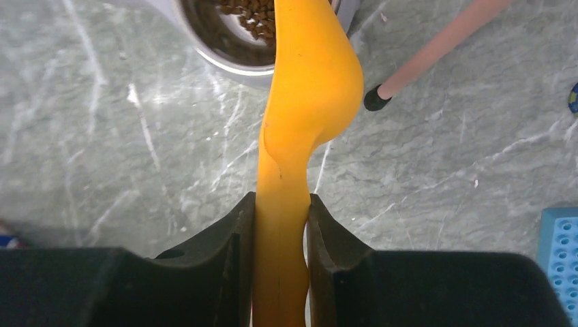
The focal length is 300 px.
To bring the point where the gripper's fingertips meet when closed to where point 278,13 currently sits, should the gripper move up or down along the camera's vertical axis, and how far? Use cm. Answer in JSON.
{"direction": "up", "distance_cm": 8.0}

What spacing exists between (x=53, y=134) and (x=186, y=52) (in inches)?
7.59

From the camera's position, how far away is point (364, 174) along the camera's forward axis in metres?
0.309

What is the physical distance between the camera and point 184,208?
34.7cm

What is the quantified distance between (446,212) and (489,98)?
12.1 centimetres

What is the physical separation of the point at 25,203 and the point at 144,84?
23.8 centimetres

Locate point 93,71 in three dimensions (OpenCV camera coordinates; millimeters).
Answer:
(-212, -95, 308)

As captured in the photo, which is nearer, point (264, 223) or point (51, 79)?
point (264, 223)

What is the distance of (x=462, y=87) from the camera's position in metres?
0.272

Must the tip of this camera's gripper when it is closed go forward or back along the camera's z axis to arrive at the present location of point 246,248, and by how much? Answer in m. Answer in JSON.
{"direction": "back", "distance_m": 0.051}

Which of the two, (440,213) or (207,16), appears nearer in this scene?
(207,16)

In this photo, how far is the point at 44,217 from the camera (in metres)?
0.376

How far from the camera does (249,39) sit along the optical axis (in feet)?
0.813

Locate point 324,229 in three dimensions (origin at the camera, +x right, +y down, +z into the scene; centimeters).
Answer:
(1.0, 2.2, 9.5)

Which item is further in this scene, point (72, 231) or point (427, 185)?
point (72, 231)

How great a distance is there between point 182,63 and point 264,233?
241 millimetres

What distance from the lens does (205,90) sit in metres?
0.301

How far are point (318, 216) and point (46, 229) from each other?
1.429 feet

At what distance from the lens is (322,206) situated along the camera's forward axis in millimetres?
122

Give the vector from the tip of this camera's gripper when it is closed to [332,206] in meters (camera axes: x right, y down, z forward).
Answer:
(0.047, 0.030, 0.176)

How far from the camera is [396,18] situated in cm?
26.1

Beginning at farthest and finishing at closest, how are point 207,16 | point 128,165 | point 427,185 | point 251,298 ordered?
1. point 128,165
2. point 427,185
3. point 207,16
4. point 251,298

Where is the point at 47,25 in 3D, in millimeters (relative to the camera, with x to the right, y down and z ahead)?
(-251, -139, 298)

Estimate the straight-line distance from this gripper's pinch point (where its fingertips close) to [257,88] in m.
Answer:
0.174

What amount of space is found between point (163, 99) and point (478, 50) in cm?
30.7

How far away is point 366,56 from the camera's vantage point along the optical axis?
0.273 metres

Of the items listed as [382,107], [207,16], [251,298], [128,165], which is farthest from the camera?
[128,165]
